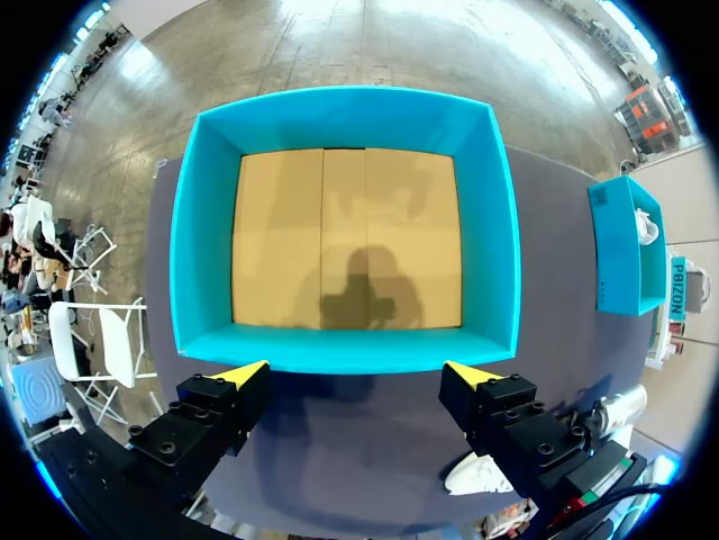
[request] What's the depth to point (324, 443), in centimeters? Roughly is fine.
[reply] Approx. 34 cm.
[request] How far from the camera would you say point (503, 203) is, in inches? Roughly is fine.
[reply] Approx. 9 in.
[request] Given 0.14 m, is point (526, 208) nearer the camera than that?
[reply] No.
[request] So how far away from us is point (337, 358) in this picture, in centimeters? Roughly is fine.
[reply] Approx. 22 cm.
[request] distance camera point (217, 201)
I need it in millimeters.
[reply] Approx. 287 mm.
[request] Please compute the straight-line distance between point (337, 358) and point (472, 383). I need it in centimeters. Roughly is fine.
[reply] Approx. 16 cm.
